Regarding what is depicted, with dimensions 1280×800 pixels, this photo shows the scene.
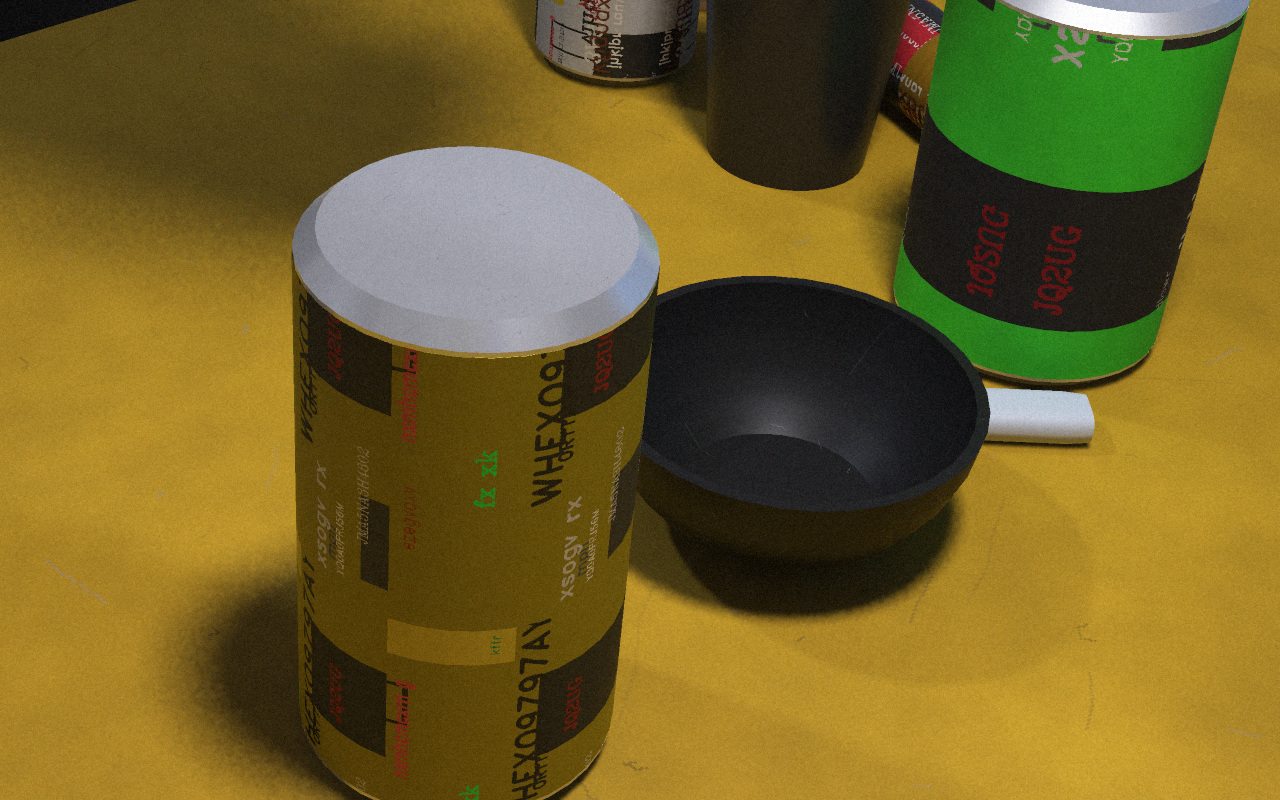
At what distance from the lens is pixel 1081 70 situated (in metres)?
0.51

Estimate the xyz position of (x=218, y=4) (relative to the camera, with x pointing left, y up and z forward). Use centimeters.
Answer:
(14.1, 13.2, 70.6)

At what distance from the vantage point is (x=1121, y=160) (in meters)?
0.52

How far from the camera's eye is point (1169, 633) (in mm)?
491

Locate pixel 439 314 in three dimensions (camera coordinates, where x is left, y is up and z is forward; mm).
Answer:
(34, 14, 356)

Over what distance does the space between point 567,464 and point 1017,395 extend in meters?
0.20

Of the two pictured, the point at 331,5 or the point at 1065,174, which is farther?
the point at 331,5

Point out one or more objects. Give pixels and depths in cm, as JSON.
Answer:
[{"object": "can", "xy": [466, 468], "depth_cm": 37.0}]

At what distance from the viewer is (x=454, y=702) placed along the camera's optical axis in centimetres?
40.3

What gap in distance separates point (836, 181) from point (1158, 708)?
0.738ft

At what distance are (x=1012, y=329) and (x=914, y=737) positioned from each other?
0.455 feet

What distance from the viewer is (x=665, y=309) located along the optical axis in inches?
20.45

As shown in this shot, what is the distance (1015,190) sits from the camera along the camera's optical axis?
1.746 feet

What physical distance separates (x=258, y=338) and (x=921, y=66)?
0.23m

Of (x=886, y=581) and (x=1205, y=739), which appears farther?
(x=886, y=581)

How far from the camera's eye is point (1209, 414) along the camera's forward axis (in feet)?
1.85

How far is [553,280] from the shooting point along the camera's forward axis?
367 millimetres
